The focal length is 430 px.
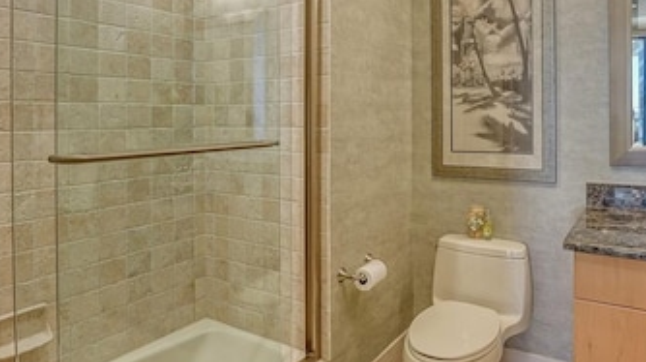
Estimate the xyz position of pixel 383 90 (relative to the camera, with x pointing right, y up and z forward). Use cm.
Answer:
(30, 44, 197)

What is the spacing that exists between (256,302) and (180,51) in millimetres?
1051

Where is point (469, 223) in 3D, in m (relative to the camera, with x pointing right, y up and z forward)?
(0.71, -0.19, 1.99)

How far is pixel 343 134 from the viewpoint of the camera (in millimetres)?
1778

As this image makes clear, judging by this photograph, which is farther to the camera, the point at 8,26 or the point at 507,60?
the point at 507,60

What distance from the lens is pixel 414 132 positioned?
7.22ft

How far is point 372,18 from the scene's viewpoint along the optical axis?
1.85 m

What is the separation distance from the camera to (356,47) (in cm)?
179

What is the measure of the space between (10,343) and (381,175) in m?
1.39

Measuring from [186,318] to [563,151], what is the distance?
1.76m

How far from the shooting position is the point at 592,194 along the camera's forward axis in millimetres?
1693

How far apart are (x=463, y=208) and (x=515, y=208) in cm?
26

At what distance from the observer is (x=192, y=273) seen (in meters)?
2.02

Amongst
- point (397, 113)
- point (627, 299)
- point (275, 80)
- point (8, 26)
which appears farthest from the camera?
point (397, 113)

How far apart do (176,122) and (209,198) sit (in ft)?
1.19

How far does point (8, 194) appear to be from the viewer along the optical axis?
60.6 inches

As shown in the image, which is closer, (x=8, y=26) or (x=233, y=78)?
(x=8, y=26)

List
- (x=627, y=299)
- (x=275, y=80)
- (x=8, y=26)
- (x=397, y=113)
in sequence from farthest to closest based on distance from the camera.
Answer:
(x=397, y=113) > (x=275, y=80) > (x=8, y=26) > (x=627, y=299)

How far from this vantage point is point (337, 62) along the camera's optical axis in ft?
5.58

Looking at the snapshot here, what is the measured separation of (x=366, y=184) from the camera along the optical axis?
1930mm

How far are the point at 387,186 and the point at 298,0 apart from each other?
0.93m

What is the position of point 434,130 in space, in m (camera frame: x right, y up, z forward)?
(0.58, 0.26, 2.11)

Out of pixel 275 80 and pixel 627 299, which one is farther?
pixel 275 80
